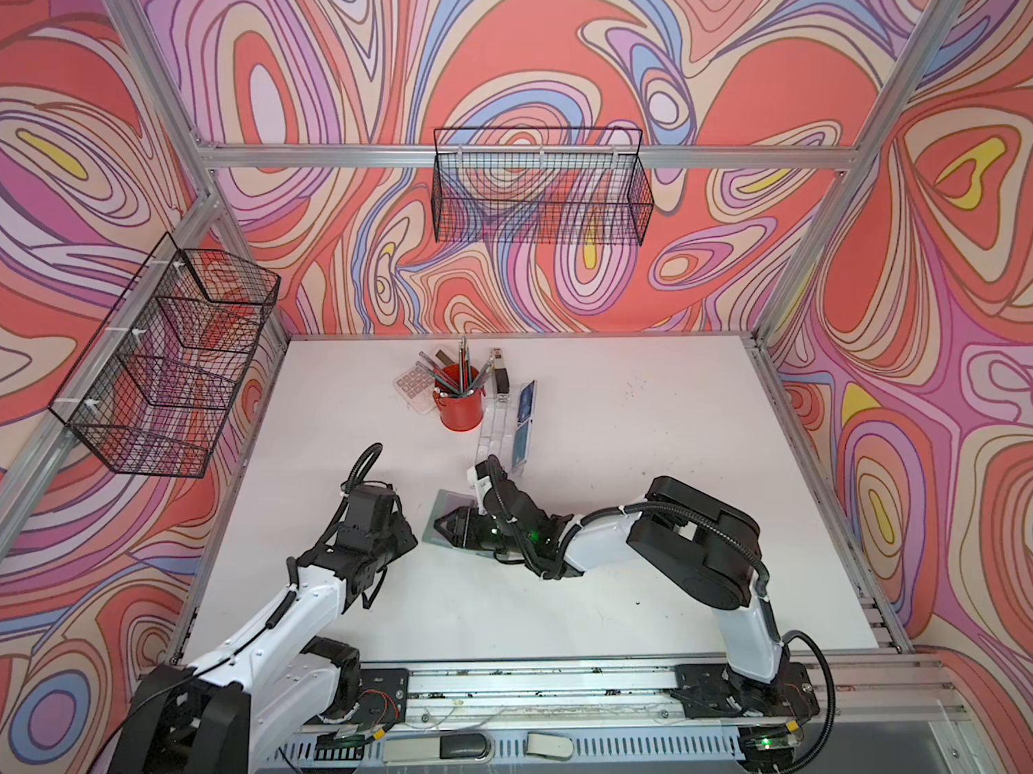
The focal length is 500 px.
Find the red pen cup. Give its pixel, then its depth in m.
(458, 397), 1.006 m
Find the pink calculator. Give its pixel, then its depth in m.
(416, 384), 1.122 m
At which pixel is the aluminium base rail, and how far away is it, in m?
(661, 716), 0.735 m
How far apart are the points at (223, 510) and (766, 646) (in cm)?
95.6
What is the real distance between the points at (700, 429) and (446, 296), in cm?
64.4
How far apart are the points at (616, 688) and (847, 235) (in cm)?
94.2
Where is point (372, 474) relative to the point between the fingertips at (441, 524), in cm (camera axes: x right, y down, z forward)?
-9.2, -10.9, -11.5
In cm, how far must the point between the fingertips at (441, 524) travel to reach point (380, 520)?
21.3
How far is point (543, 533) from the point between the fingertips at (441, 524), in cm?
22.2
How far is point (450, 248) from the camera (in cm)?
110.8
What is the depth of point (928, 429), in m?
0.789
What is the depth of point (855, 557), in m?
0.935
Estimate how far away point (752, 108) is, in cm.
89.7
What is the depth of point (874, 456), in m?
0.909
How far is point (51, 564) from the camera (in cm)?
62.4
